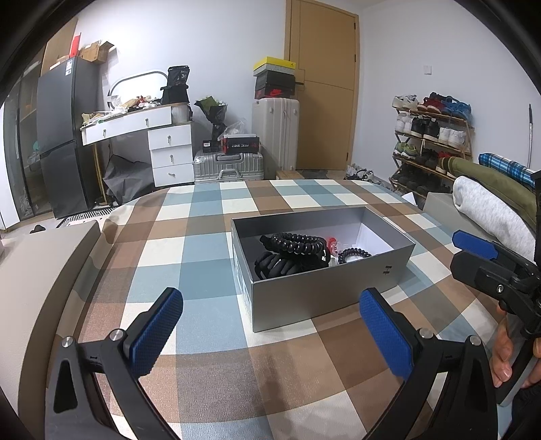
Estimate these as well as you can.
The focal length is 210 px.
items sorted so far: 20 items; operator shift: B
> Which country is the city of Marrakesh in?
Marrakesh is in Morocco.
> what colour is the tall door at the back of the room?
Tan brown
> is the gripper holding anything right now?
No, nothing between the fingers
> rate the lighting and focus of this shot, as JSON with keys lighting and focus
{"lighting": "bright, even indoor light", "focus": "mostly sharp"}
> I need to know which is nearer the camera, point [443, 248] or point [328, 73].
Point [443, 248]
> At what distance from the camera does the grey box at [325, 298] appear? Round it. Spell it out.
Seven inches
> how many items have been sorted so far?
20 items
